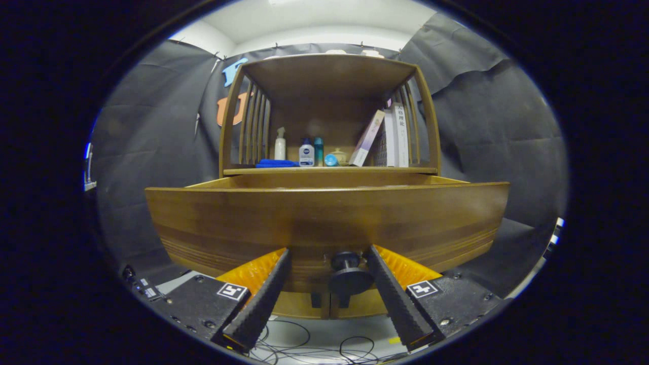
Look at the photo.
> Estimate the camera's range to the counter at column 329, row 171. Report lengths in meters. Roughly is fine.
Approx. 0.34 m.
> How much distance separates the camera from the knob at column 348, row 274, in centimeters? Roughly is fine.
Approx. 11 cm.
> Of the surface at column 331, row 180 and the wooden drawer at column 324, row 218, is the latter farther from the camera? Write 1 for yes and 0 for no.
0
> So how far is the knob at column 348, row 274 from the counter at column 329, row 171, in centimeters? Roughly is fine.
Approx. 26 cm.
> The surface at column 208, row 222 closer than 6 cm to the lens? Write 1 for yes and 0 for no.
0
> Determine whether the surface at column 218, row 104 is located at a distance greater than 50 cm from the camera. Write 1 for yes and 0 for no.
1
